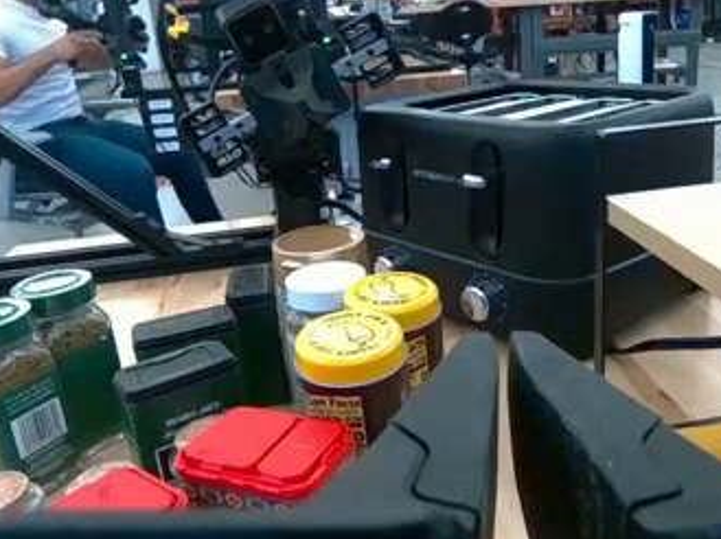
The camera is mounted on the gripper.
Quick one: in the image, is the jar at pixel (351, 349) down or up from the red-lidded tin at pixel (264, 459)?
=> up
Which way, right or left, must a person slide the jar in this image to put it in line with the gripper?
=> right
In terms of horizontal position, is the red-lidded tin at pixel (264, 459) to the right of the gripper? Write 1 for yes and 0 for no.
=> 0
